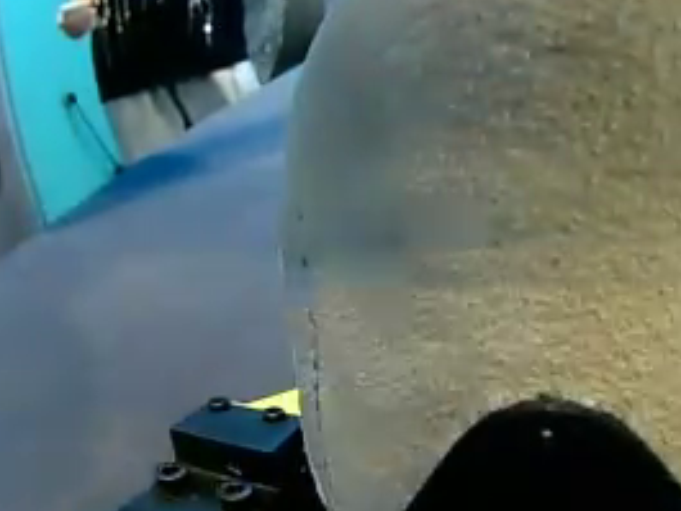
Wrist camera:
**Question:** Work out whether pixel column 322, row 6 or pixel column 556, row 165 is the more distant one.
A. pixel column 322, row 6
B. pixel column 556, row 165
**Answer:** A

**Question:** For this image, determine the depth of pixel column 399, row 286.
A. 17.5cm
B. 28.9cm
C. 10.6cm
D. 6.5cm
**Answer:** D

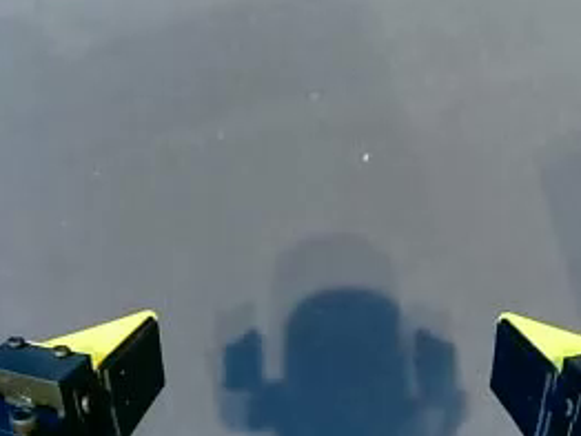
**Question:** For this image, determine the depth of pixel column 415, row 171.
A. 26.0cm
B. 56.9cm
**Answer:** A

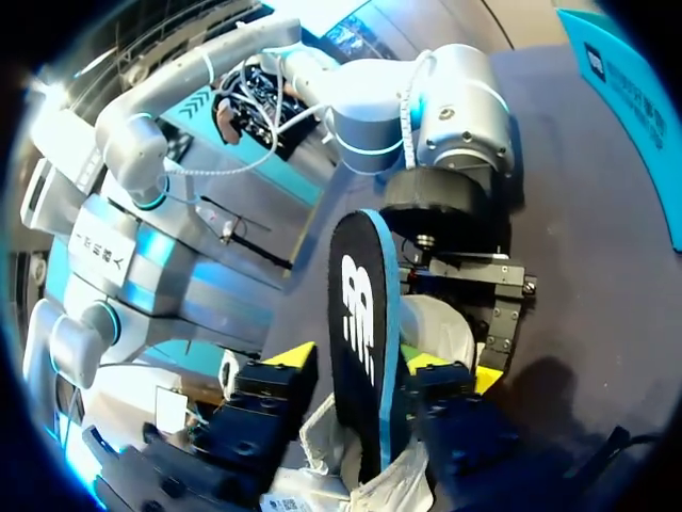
**Question:** For this image, determine the depth of pixel column 438, row 142.
A. 16.0cm
B. 34.5cm
**Answer:** A

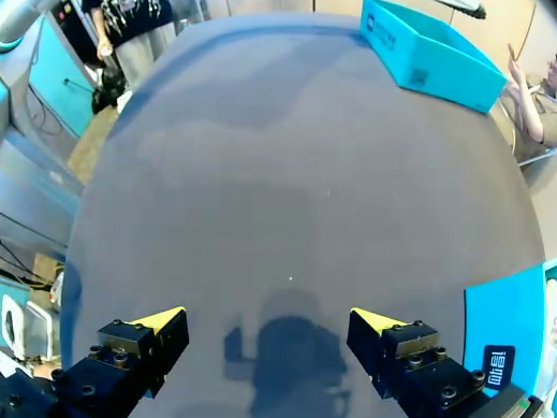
**Question:** For this image, determine the depth of pixel column 265, row 364.
A. 6.5cm
B. 11.5cm
C. 20.3cm
D. 3.6cm
**Answer:** C

